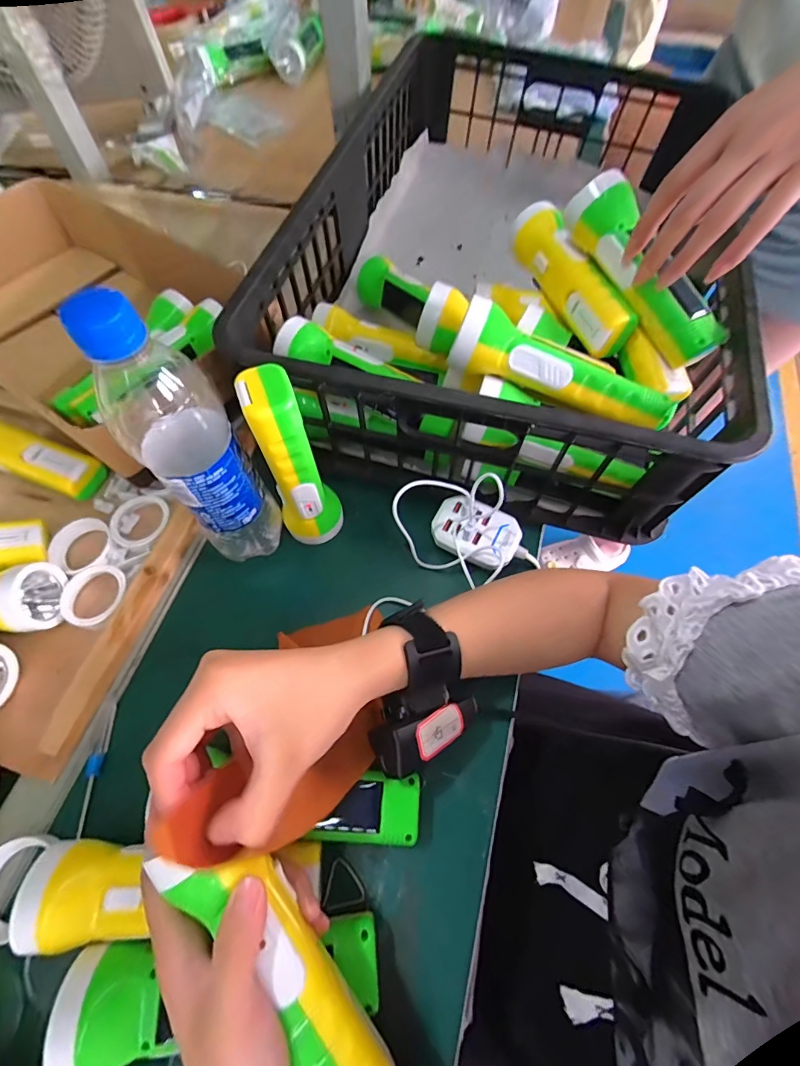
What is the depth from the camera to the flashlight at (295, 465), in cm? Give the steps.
Edge pixels: (256, 366), (324, 543)
Physical span across the view ≈ 14.5 cm
Span in pixels = √((324 - 256)² + (543 - 366)²) = 190 px
Focal length ≈ 430 px
Distance = focal length × physical span / span in pixels = 430 × 14.5 / 190 = 32.8 cm
